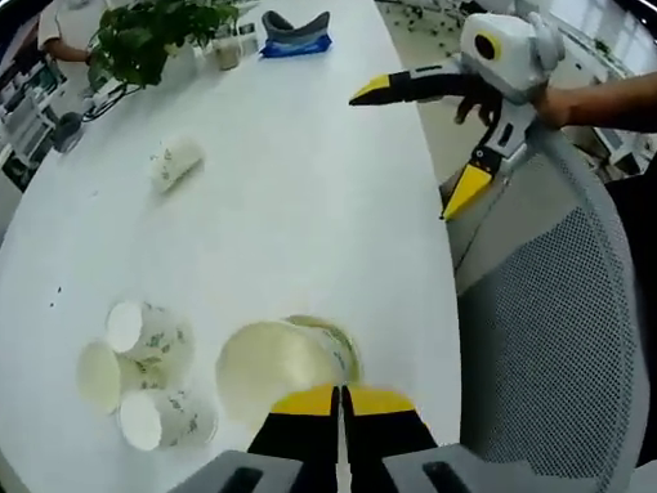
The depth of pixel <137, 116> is 50 centimeters.
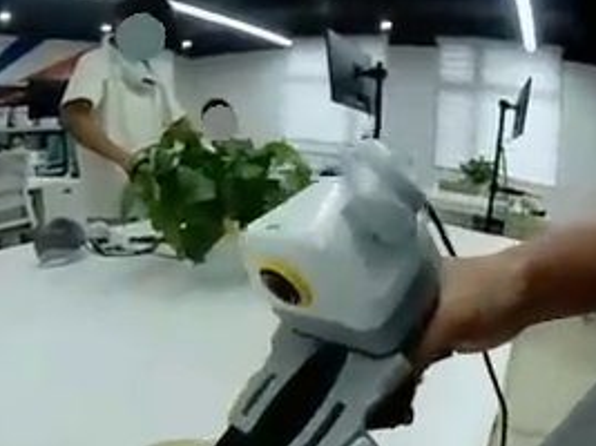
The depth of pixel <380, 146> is 19 centimeters.
